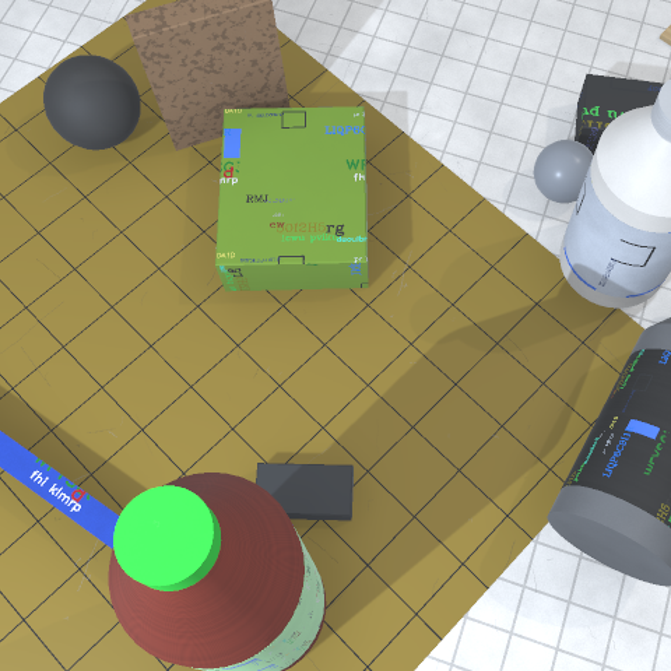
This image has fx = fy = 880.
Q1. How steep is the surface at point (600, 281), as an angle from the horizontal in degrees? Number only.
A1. 90

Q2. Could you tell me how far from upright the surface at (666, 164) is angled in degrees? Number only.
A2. 33

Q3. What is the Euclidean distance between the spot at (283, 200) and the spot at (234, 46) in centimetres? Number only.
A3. 9.1

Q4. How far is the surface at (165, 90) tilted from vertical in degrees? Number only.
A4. 0

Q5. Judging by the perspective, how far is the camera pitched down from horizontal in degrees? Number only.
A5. 67

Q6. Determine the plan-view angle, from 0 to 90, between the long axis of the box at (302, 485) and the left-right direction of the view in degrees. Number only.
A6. 3

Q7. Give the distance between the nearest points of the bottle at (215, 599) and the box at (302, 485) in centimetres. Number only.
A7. 1.0

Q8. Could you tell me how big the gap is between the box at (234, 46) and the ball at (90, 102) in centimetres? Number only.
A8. 1.2

